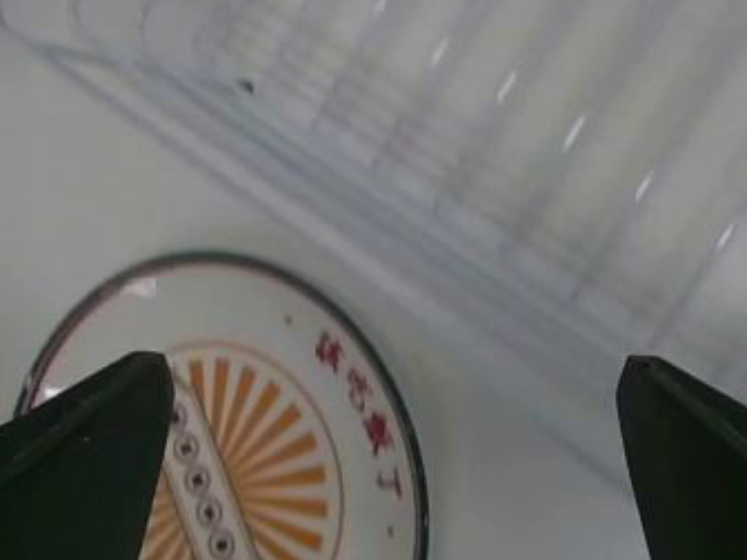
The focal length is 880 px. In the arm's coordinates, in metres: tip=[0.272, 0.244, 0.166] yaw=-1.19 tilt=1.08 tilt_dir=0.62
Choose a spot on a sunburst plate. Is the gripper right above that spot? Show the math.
Sunburst plate: pixel (259, 514)
Where the gripper would land: (588, 391)
Offset right in the picture ≈ -0.129 m
Offset up in the picture ≈ -0.046 m
Picture right, in the arm's axes = (cos(yaw), sin(yaw)) = (cos(-1.19), sin(-1.19)) = (0.372, -0.928)
Picture up, in the arm's axes = (-sin(yaw), cos(yaw)) = (0.928, 0.372)
Move = offset right · picture right + offset up · picture up = -0.129 · (0.372, -0.928) + (-0.046) · (0.928, 0.372) = (-0.091, 0.103) m
Goal = tip + move = (0.272, 0.244) + (-0.091, 0.103) = (0.181, 0.347) m
Length of the move = √((-0.091)² + 0.103²) = 0.137 m
Lined up (within 0.02 m)? 0.137 ≥ 0.02, so no
